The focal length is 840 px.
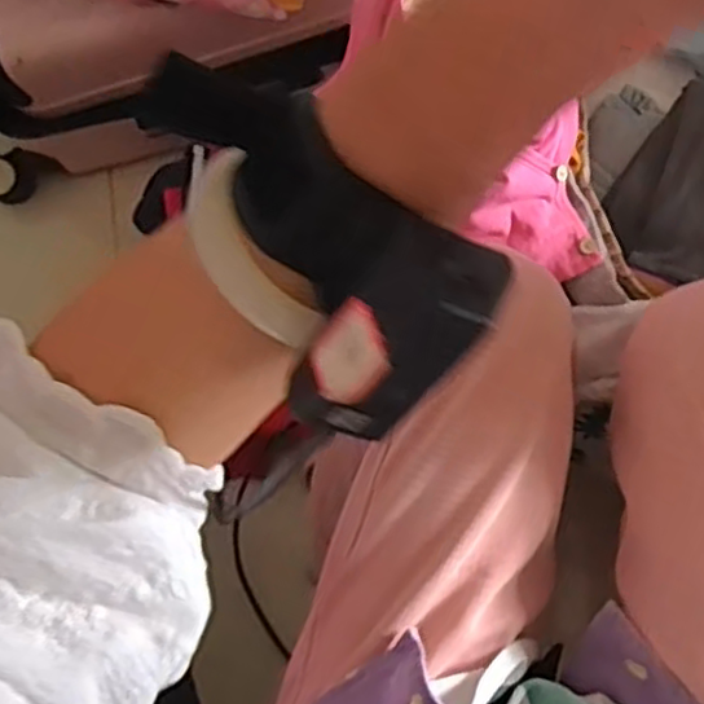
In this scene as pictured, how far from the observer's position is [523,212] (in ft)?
1.946

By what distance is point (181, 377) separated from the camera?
268 mm

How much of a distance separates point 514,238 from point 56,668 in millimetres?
432

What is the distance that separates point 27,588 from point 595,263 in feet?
1.492

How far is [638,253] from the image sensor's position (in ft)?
2.119

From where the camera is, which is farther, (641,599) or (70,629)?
(641,599)

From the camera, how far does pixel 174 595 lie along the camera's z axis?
272mm

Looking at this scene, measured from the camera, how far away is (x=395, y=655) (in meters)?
0.466

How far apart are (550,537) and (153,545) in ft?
1.031

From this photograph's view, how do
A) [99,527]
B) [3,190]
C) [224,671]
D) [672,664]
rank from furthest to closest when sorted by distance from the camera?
[3,190] > [224,671] > [672,664] > [99,527]

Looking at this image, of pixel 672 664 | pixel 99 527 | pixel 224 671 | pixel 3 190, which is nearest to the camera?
pixel 99 527

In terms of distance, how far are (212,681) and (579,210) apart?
1.902 ft

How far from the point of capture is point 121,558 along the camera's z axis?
0.266 m

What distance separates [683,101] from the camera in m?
0.691

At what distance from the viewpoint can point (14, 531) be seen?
0.257 m

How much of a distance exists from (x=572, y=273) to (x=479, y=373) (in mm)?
166

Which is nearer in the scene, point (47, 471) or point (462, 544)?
point (47, 471)

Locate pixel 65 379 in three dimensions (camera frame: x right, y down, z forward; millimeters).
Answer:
(-80, 6, 273)

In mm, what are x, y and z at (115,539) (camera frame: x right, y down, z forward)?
(-62, 51, 264)

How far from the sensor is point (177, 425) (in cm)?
27.5

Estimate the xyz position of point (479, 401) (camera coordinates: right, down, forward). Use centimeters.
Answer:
(7.6, 2.8, 49.1)

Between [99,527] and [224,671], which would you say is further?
[224,671]

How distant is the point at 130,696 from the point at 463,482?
0.846 ft
